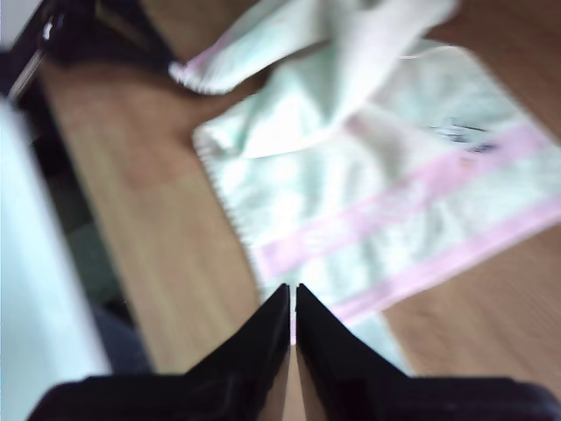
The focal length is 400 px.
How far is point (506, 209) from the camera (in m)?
0.245
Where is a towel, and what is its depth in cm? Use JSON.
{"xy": [382, 166], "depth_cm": 26.6}
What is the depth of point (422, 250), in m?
0.238
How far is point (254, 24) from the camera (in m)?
0.302
